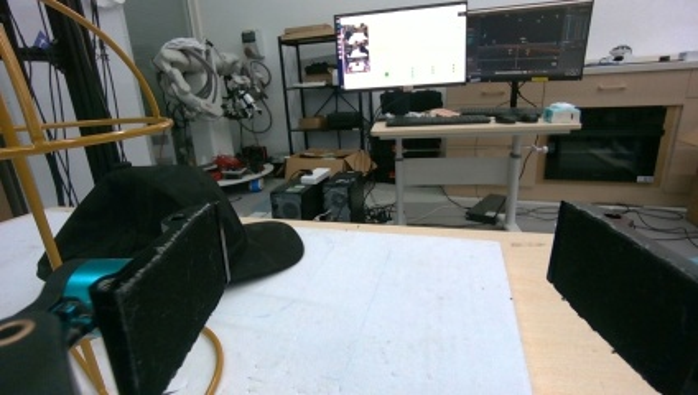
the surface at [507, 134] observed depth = 4.4 ft.
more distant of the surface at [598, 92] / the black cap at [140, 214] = The surface at [598, 92].
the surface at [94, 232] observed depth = 1.2 ft.
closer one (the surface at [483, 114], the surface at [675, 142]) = The surface at [483, 114].
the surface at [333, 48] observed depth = 10.3 ft.
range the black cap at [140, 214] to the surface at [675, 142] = 8.6 ft.
